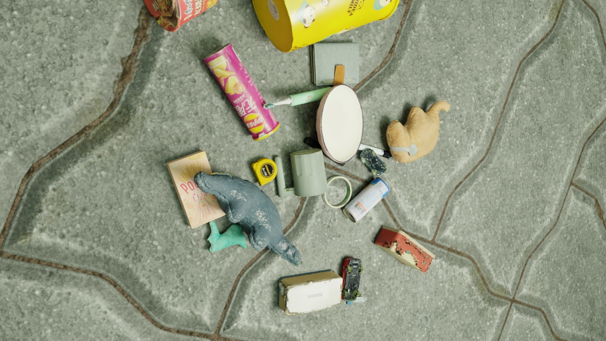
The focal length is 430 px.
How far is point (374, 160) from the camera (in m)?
1.15
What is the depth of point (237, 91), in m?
0.92
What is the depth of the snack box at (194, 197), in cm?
96.3
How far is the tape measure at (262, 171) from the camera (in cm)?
103.1
